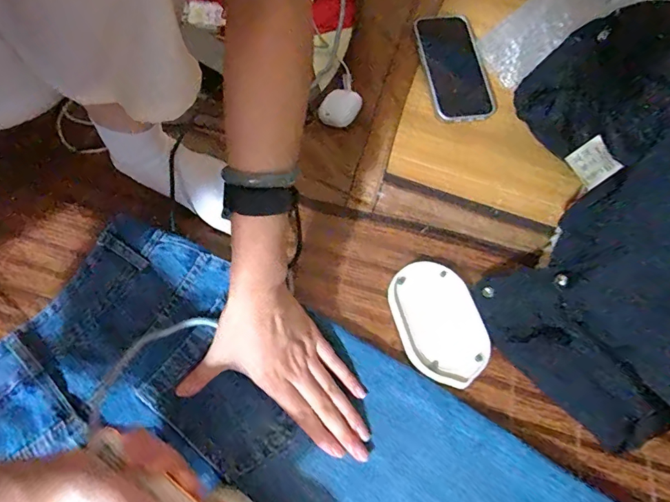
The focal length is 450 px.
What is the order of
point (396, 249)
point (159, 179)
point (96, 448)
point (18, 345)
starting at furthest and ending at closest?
1. point (396, 249)
2. point (159, 179)
3. point (18, 345)
4. point (96, 448)

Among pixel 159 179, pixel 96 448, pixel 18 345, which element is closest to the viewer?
pixel 96 448

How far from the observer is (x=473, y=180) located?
1.810ft

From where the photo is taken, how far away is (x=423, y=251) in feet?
1.786

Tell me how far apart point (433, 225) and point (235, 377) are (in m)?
0.286

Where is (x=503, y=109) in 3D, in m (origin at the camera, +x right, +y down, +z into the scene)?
(0.201, -0.175, 0.579)

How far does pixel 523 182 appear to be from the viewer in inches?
21.75

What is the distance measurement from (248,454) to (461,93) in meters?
0.479

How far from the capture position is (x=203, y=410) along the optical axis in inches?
16.73

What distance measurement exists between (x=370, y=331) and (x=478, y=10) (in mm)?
445

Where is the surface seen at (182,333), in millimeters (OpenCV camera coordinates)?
(-154, 83, 443)

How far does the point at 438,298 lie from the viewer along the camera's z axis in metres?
0.513

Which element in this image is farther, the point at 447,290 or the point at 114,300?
the point at 447,290

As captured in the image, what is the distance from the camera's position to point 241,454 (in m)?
0.415

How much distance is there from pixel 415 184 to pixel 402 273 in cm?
10.9

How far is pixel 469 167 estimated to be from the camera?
0.555 m

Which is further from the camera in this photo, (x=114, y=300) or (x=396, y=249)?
(x=396, y=249)

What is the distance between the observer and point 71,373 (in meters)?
0.408

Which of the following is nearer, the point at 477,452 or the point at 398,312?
the point at 477,452

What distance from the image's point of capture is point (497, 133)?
22.46 inches

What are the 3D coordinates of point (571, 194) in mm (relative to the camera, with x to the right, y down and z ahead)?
(259, -65, 545)

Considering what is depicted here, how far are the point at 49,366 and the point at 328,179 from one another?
1.203 feet

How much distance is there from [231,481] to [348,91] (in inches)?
18.22
